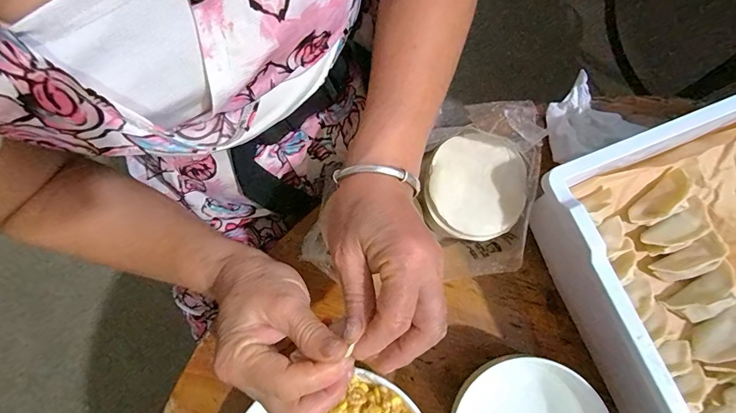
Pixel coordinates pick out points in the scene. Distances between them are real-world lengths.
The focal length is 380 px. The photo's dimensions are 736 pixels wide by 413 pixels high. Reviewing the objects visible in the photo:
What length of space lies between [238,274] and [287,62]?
13.6 cm

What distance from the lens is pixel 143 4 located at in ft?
0.56

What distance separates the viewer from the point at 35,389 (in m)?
0.92

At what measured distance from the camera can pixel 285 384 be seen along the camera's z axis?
0.701 ft

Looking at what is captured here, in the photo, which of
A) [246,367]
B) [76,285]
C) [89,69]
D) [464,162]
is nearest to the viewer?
[89,69]

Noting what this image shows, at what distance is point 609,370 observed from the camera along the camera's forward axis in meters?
0.31

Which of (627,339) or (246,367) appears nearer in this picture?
(246,367)

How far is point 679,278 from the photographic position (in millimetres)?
331

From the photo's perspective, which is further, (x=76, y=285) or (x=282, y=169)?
(x=76, y=285)

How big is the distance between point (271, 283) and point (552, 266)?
9.51 inches

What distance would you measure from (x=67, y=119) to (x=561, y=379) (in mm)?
371

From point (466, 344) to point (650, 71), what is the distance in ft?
2.68

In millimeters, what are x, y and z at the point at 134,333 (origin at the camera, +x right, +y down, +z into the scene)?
(-562, 307, 940)

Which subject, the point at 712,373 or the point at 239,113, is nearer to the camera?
the point at 239,113

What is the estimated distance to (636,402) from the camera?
28.5cm

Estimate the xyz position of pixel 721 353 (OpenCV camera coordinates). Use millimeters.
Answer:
(290, 121, 303)

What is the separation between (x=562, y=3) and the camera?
1074 millimetres

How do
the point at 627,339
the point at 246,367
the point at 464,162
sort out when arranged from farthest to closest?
the point at 464,162 → the point at 627,339 → the point at 246,367

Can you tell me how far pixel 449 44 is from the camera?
0.925ft

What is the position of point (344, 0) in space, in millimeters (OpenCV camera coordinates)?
(-13, -114, 214)

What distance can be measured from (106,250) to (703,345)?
48.6cm

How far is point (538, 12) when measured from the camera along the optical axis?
44.84 inches

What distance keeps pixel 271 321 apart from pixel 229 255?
0.06m
